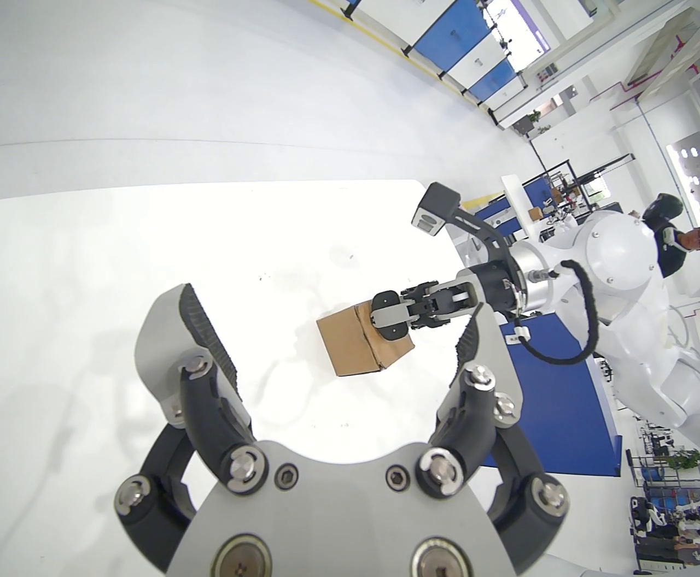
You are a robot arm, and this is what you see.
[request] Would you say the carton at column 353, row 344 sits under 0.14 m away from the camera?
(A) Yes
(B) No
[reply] B
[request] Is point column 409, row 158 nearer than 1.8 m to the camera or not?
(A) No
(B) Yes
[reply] A
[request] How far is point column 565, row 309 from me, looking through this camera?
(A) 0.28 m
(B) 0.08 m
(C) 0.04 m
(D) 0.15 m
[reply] A
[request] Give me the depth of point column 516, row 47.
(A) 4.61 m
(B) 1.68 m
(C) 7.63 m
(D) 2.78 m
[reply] A
